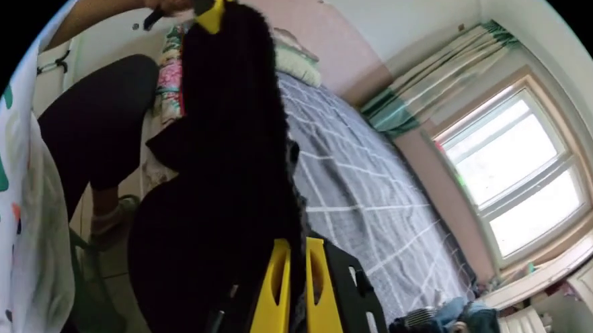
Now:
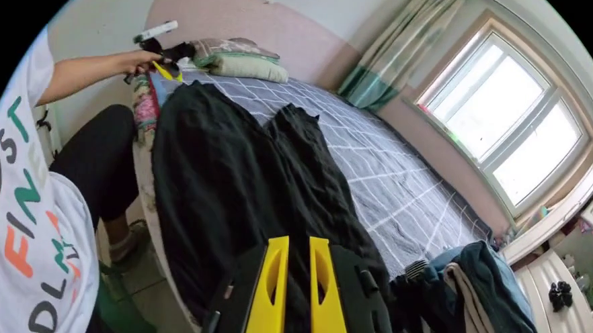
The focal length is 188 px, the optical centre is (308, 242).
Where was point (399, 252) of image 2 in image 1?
[400, 292]
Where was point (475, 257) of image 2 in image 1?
[486, 323]
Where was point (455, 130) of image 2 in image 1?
[464, 174]
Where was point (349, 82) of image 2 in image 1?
[375, 103]
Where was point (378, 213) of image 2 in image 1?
[387, 249]
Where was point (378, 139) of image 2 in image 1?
[392, 167]
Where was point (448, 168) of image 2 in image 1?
[448, 209]
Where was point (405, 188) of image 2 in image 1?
[410, 223]
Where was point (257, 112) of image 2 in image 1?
[287, 110]
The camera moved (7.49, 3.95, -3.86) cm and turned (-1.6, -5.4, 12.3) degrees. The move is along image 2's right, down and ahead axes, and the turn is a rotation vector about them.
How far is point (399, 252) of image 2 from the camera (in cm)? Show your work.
Match in image 1: (400, 292)
Lens distortion: too large to triangulate
Estimated depth ~ 53.4 cm
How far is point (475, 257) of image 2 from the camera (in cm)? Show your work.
Match in image 1: (486, 323)
Lens distortion: too large to triangulate
Estimated depth ~ 23.0 cm
